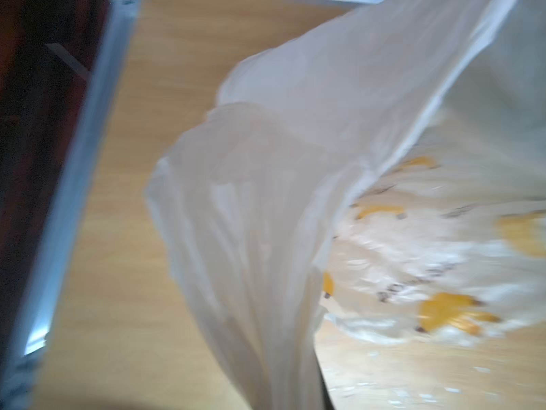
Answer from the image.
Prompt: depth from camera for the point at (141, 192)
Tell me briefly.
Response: 37.8 cm or so.

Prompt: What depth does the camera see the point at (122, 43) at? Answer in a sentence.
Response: I'd say 43.5 cm.

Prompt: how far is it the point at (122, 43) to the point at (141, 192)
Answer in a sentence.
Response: That's roughly 26.4 cm.

